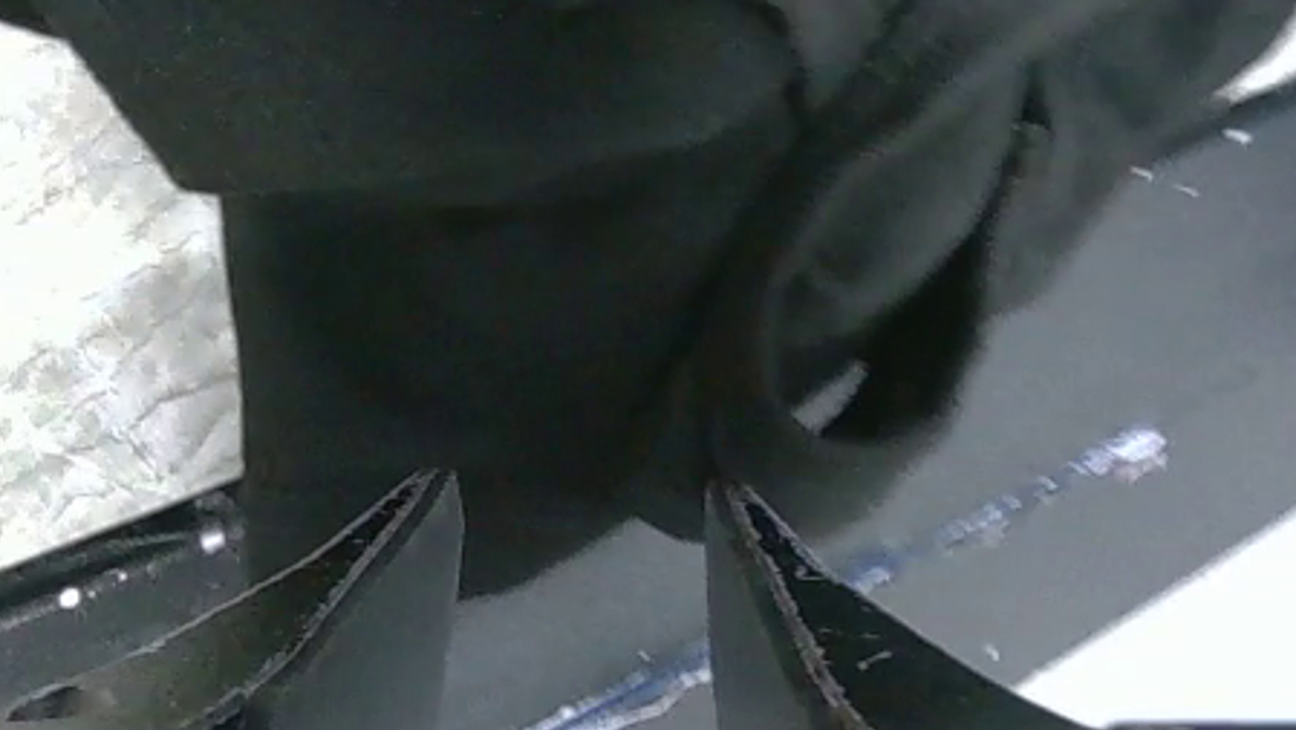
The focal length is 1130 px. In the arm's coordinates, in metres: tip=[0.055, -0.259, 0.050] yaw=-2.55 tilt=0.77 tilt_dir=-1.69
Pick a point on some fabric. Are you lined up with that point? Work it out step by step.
Fabric: at (645, 50)
Going straight down, the gripper lands at: (512, 450)
Offset right in the picture ≈ -0.001 m
Offset up in the picture ≈ 0.058 m
Picture right, in the arm's axes = (cos(yaw), sin(yaw)) = (cos(-2.55), sin(-2.55)) = (-0.830, -0.558)
Picture up, in the arm's axes = (-sin(yaw), cos(yaw)) = (0.558, -0.830)
Move = offset right × picture right + offset up × picture up = -0.001 × (-0.830, -0.558) + 0.058 × (0.558, -0.830) = (0.033, -0.048) m
Goal = tip + move = (0.055, -0.259) + (0.033, -0.048) = (0.088, -0.307) m
Length of the move = √(0.033² + (-0.048)²) = 0.058 m
Lined up (within 0.02 m)? 0.058 ≥ 0.02, so no
